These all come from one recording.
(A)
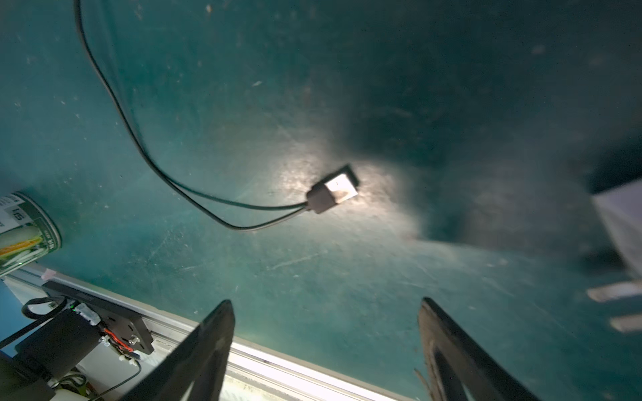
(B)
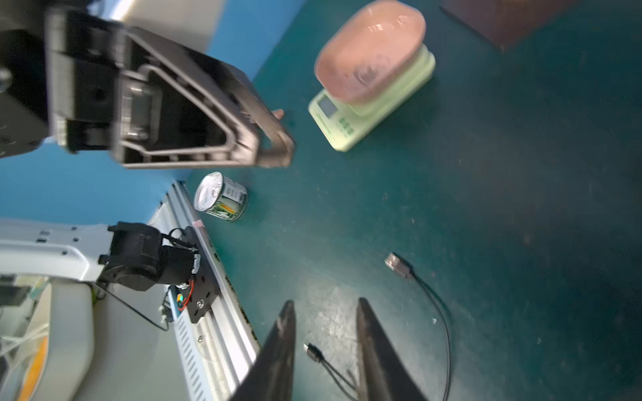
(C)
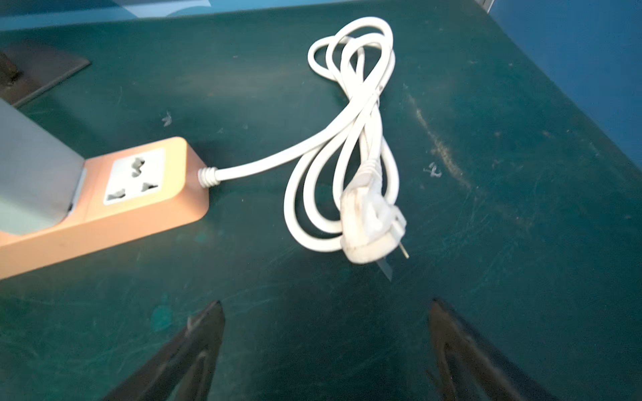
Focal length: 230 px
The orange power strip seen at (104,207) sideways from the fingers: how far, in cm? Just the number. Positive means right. -13.0
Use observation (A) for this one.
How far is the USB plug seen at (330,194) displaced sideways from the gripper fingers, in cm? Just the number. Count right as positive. 0.4
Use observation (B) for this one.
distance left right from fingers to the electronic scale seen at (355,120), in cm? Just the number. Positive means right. 5.1
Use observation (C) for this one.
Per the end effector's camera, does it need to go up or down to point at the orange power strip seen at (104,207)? up
